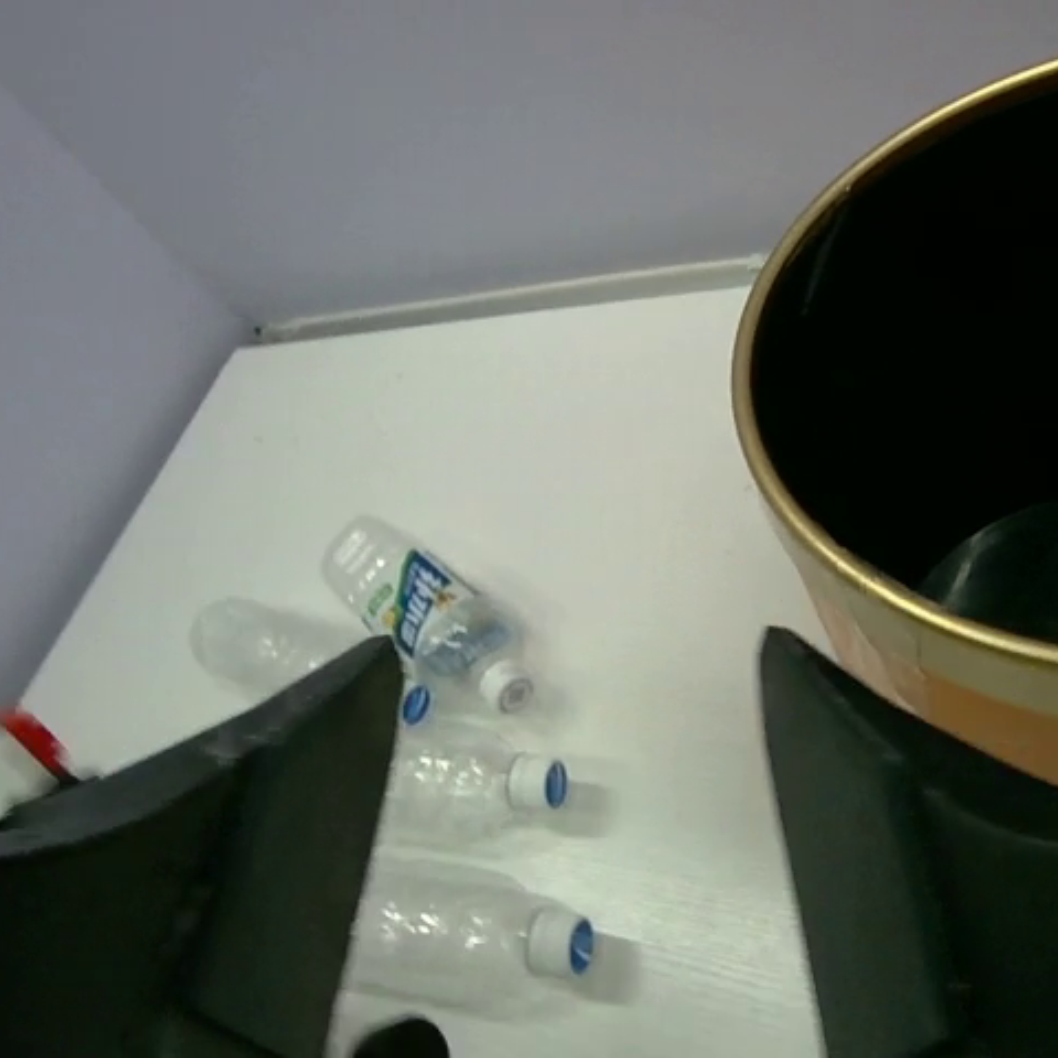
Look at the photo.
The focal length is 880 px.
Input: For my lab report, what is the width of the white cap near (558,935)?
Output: Approx. 3.3 cm.
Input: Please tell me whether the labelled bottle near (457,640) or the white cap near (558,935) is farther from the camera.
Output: The labelled bottle.
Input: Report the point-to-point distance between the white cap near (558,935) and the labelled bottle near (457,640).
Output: Approx. 18.4 cm.
